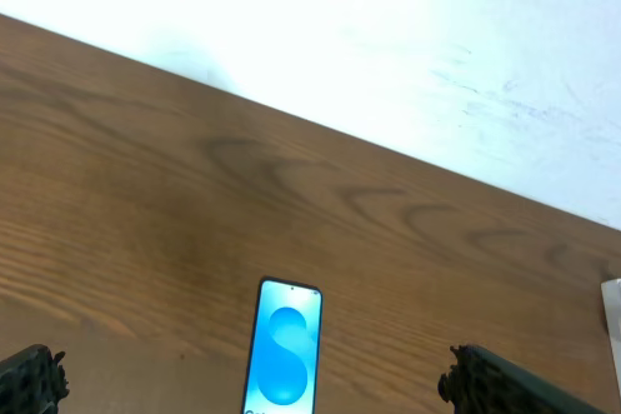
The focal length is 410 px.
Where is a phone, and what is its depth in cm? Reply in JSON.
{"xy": [285, 343], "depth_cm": 44.4}
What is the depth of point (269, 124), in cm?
57.3
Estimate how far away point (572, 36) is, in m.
0.42
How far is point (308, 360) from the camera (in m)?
0.44
